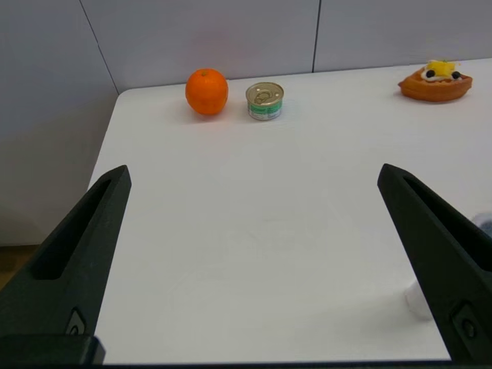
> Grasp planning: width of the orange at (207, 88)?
The true width of the orange at (207, 88) is 7.1 cm.
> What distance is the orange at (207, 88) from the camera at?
The orange at (207, 88) has a depth from the camera of 55.1 cm.
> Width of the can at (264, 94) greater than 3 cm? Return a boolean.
True
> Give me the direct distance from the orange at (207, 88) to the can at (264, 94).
The actual distance between the orange at (207, 88) and the can at (264, 94) is close to 9.9 cm.
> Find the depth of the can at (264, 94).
The depth of the can at (264, 94) is 57.2 cm.
